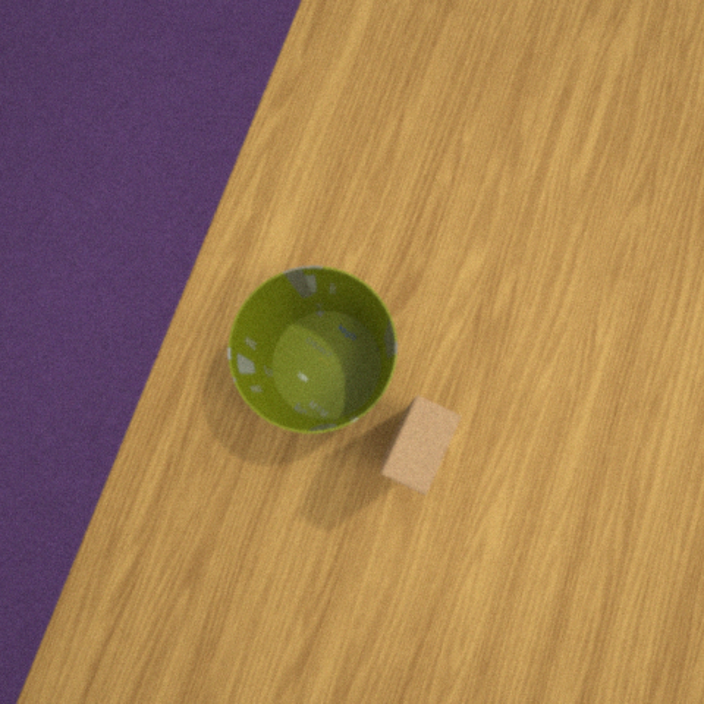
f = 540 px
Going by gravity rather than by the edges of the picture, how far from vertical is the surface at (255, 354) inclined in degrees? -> 7
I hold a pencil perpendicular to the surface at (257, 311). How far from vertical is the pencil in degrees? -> 84
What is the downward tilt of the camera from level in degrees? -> 81
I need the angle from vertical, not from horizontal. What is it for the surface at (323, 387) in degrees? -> 90
